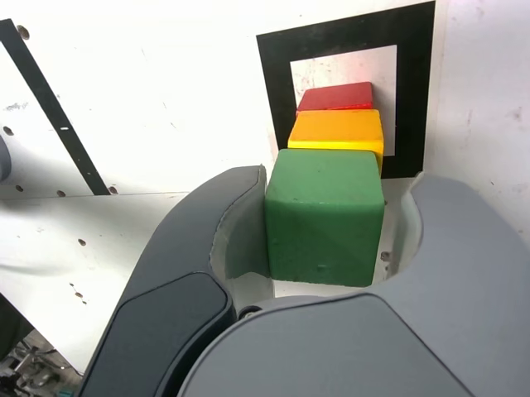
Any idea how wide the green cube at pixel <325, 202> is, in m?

The green cube at pixel <325, 202>: about 0.039 meters.

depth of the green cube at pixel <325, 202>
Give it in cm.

Roughly 10.9 centimeters from the viewpoint.

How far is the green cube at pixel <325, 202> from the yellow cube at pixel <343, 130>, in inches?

They're about 2.1 inches apart.

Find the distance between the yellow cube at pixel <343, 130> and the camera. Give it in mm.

The camera is 147 millimeters from the yellow cube at pixel <343, 130>.

